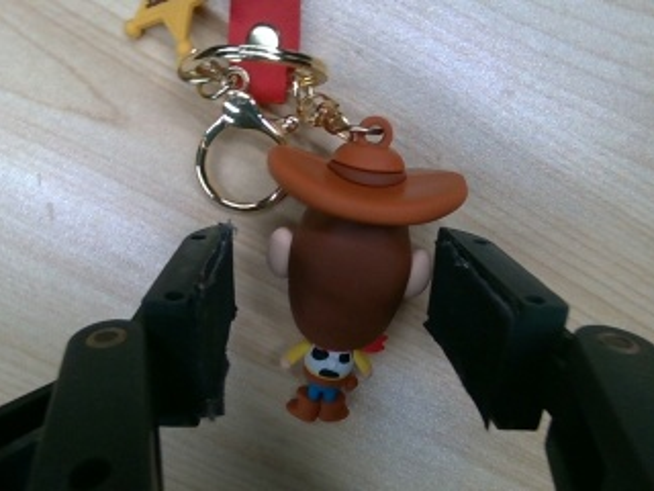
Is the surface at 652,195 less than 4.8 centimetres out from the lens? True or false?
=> False.
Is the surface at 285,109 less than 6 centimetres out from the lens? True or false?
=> False.
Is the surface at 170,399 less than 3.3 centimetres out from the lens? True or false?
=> False.
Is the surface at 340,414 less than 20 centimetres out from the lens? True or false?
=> True.
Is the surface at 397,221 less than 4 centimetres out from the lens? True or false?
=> False.
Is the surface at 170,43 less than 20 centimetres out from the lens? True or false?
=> True.
